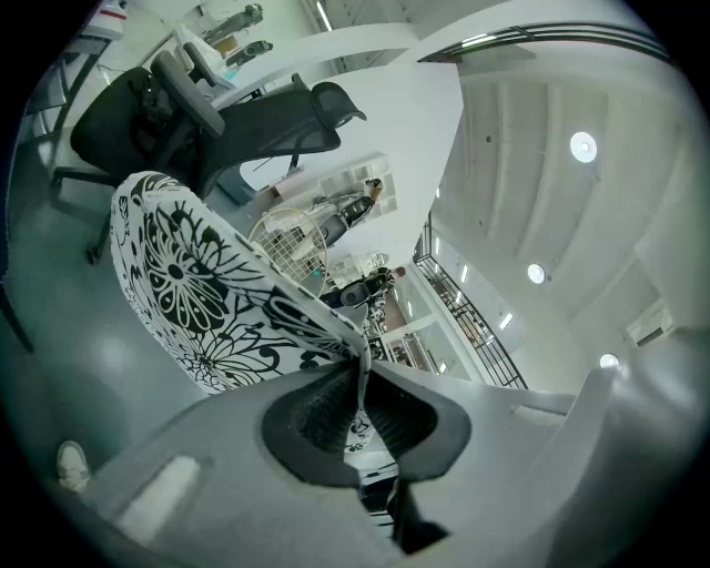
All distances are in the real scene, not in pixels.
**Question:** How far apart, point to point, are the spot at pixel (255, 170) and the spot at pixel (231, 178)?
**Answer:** 0.21 metres

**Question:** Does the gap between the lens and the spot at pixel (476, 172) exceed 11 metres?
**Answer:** nope

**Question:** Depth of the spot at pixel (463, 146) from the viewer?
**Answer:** 4.35 metres

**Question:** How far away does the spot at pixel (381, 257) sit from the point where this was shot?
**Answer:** 3.69 metres

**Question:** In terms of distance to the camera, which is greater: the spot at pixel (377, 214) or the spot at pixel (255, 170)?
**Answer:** the spot at pixel (377, 214)

